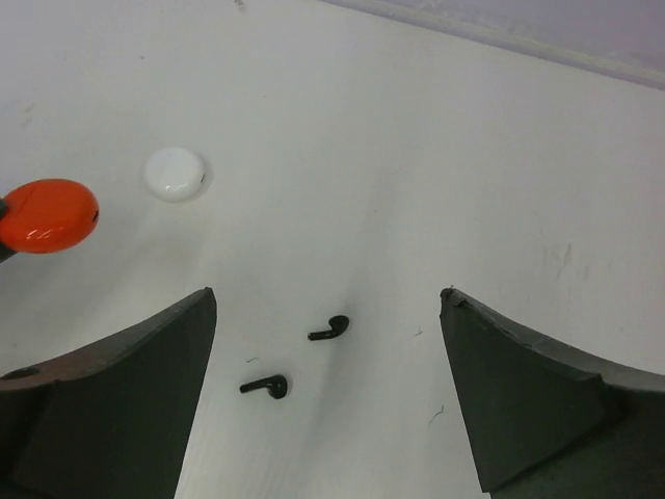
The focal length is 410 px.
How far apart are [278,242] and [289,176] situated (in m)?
0.065

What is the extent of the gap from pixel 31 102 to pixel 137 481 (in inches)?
15.96

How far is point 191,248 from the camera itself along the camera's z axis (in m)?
0.320

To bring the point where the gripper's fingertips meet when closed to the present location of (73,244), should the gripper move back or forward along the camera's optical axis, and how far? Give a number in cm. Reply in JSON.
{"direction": "forward", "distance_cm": 6.8}

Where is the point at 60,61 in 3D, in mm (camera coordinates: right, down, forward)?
(-262, -182, 387)

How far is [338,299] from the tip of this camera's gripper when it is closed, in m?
0.165

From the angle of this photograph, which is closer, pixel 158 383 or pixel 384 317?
pixel 158 383

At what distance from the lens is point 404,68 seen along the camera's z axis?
420 millimetres

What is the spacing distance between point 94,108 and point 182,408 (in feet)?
1.162

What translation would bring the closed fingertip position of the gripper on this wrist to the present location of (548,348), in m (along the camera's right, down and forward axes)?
(0.050, 0.005, -0.060)

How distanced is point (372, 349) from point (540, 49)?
0.377 m

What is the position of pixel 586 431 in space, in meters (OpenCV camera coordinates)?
(0.041, 0.029, 0.064)

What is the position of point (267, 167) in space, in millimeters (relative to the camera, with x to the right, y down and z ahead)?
(-57, -73, 357)

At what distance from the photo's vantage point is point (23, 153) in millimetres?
344

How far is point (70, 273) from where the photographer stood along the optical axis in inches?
11.98

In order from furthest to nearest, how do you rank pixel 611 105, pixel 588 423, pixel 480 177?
pixel 611 105 → pixel 480 177 → pixel 588 423

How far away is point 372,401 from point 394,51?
1.152 ft

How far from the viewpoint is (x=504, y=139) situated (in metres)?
0.391

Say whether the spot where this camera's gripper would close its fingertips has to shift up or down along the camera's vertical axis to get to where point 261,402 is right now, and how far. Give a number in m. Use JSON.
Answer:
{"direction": "down", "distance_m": 0.088}

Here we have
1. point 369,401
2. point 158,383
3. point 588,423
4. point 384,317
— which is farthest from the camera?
point 384,317

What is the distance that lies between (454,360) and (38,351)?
0.288 m

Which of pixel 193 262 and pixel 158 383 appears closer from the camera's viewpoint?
pixel 158 383

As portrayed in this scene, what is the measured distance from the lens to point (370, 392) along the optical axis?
0.287 m

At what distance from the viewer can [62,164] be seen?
342mm

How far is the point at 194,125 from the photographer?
369 millimetres

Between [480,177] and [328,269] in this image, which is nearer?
[328,269]

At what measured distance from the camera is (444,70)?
1.388 ft
